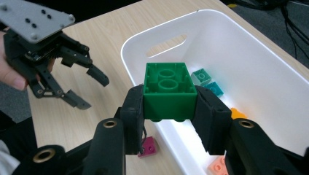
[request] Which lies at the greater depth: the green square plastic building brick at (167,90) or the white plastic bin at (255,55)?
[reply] The white plastic bin.
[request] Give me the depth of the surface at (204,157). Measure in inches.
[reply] Around 11.1 inches.
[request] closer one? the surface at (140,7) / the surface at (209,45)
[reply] The surface at (209,45).
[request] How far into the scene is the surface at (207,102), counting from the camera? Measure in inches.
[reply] Around 3.1 inches.
